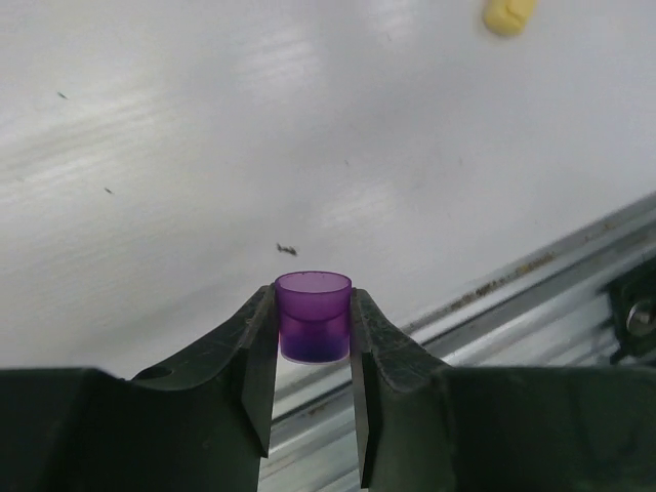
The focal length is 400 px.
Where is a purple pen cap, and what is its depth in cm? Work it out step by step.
Position in the image: (313, 299)
Endpoints: (313, 272), (313, 362)
Size in pixels = 362 - 272 = 90 px
Physical size ~ 3.2 cm
Depth = focal length * physical size / size in pixels = 400 * 3.2 / 90 = 14.2 cm
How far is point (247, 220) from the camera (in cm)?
21.2
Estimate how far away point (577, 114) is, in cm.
25.3
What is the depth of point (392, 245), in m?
0.239
